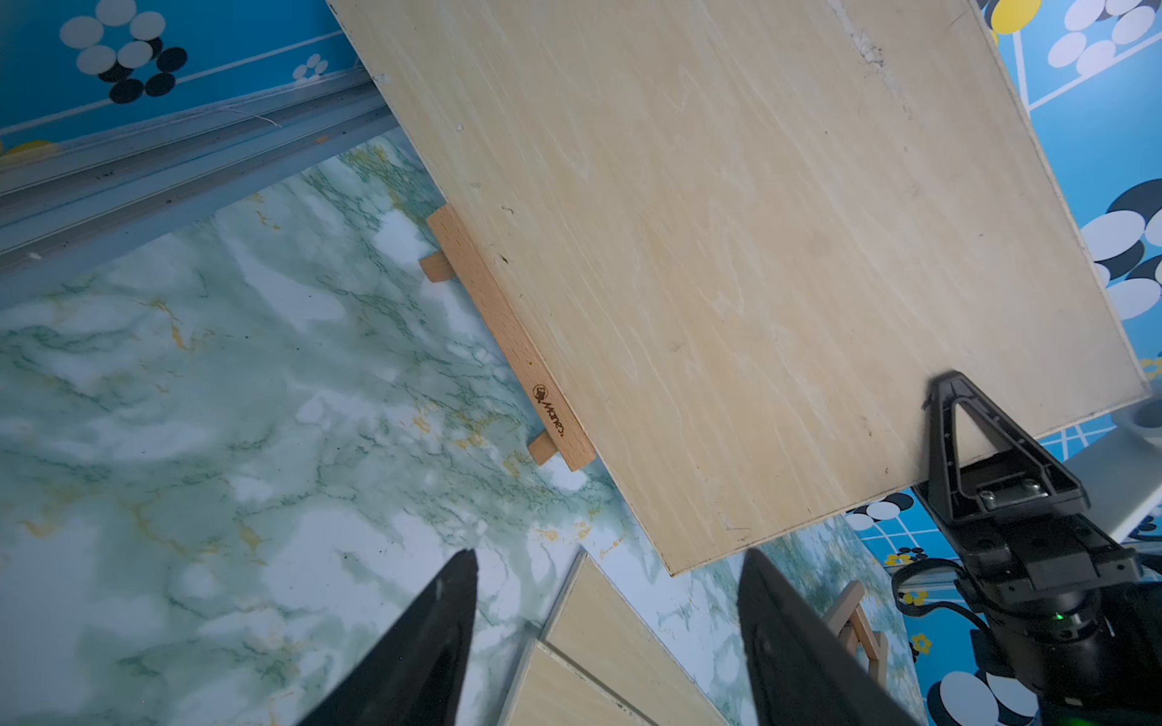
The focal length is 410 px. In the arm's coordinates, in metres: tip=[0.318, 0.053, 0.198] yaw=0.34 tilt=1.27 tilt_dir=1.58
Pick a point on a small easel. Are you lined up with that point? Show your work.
Small easel: pixel (503, 333)
Where the gripper would land, going straight down: (329, 627)
Gap right in the picture ≈ 0.039 m
Gap up in the picture ≈ 0.168 m
Picture right, in the arm's axes = (cos(yaw), sin(yaw)) = (cos(0.34), sin(0.34)) = (0.943, 0.333)
Picture up, in the arm's axes = (-sin(yaw), cos(yaw)) = (-0.333, 0.943)
Move = gap right × picture right + gap up × picture up = 0.039 × (0.943, 0.333) + 0.168 × (-0.333, 0.943) = (-0.019, 0.171) m
Goal = tip + move = (0.318, 0.053) + (-0.019, 0.171) = (0.299, 0.224) m
Length of the move = √((-0.019)² + 0.171²) = 0.172 m
Lined up (within 0.02 m)? 0.172 ≥ 0.02, so no
